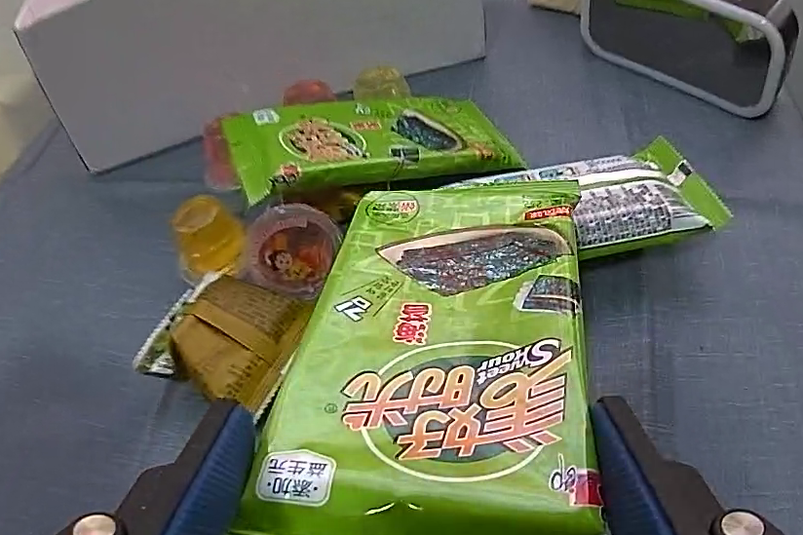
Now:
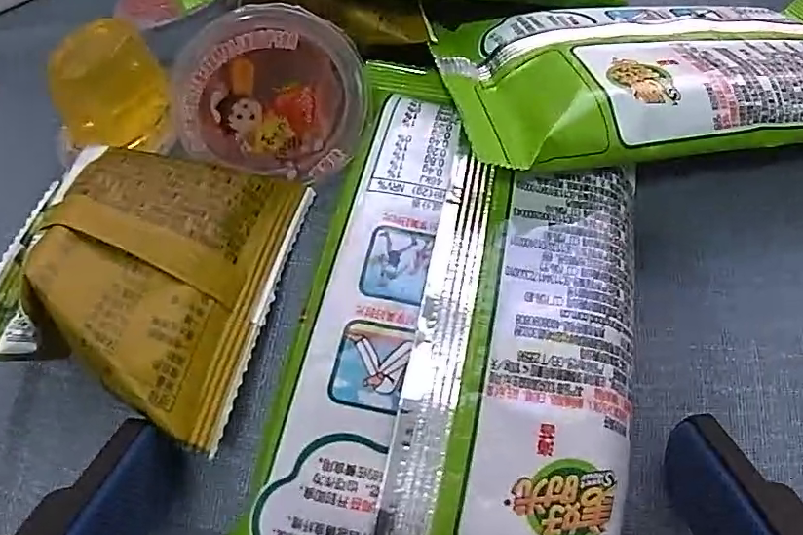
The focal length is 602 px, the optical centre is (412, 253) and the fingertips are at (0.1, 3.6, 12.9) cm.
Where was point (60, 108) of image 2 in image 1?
[179, 245]
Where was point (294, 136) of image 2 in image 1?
[311, 271]
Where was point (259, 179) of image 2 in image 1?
[295, 298]
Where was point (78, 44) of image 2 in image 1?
[189, 209]
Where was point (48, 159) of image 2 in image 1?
[171, 273]
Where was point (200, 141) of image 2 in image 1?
[261, 275]
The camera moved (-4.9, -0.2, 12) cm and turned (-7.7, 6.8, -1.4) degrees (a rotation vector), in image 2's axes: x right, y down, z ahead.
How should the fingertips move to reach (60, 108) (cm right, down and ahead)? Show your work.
Same point in image 1: (179, 245)
Lens distortion: too large to triangulate
Depth by eye: about 14.3 cm
Right of the camera: about -9.8 cm
Down from the camera: about -4.0 cm
From the fingertips = (right, down, depth) - fingertips = (-9.8, -4.0, 14.3) - (0.1, 3.6, 12.9) = (-9.9, -7.6, 1.4) cm
Would the fingertips close on that exact spot? no
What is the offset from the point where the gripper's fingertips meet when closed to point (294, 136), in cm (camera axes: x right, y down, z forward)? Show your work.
Same point in image 1: (311, 271)
Lens distortion: small
Without the rotation = (311, 271) rotated by (7.7, -6.8, 1.4) degrees = (235, 186)
Disparity in x = 235 - 294 = -59 px
Pixels from centre = 235 - 412 = -177 px
Depth = (focal length * move right - pixels from centre * move ahead) / disparity = (602 * (-4.9) - (-177) * 12) / (-59) = (-2949.8 - (-2124)) / (-59) = -825.8 / (-59) = 14.0 cm
Right of the camera = (x - centre x) * depth / focal length = (294 - 412) * 14.0 / 602 = -2.7 cm
Down from the camera = (y - centre y) * depth / focal length = (136 - 253) * 14.0 / 602 = -2.7 cm
From the fingertips = (right, down, depth) - fingertips = (-2.7, -2.7, 14.0) - (0.1, 3.6, 12.9) = (-2.8, -6.3, 1.1) cm
Would the fingertips close on that exact spot? no
